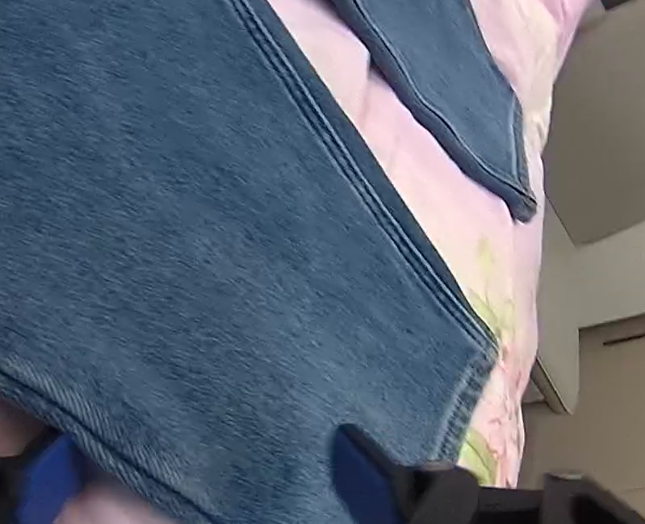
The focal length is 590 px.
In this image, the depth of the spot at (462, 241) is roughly 12.9 inches.
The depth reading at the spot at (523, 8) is 20.6 inches.
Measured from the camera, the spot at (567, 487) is 3.3 inches away.
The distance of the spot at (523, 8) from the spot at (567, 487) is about 21.3 inches.
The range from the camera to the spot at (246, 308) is 7.9 inches.
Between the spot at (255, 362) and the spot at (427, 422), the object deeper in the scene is the spot at (427, 422).
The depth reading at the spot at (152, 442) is 6.2 inches.
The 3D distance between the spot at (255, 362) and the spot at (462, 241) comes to 6.7 inches.
